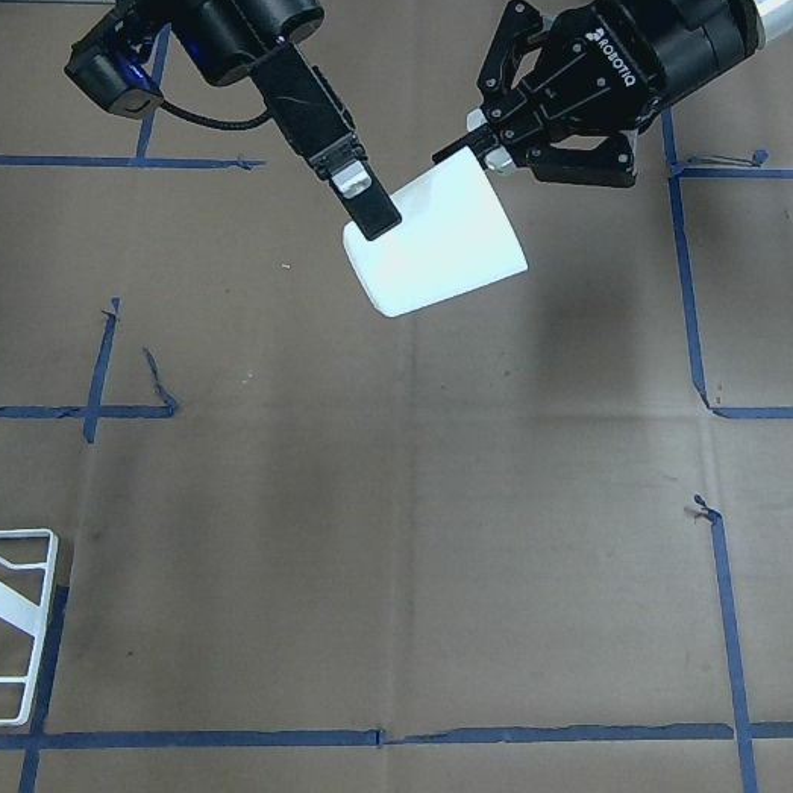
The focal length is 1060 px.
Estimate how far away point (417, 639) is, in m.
0.766
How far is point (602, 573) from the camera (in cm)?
79.8
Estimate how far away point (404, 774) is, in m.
0.720
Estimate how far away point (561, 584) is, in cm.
79.1
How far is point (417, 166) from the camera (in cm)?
97.3
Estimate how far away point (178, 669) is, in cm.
74.8
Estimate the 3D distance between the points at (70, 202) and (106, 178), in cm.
3.8
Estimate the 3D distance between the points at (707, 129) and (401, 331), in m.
0.355
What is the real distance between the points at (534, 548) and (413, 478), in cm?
10.8
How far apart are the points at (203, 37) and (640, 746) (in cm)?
55.7
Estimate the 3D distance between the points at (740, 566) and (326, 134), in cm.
49.6
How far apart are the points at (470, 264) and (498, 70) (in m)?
0.115
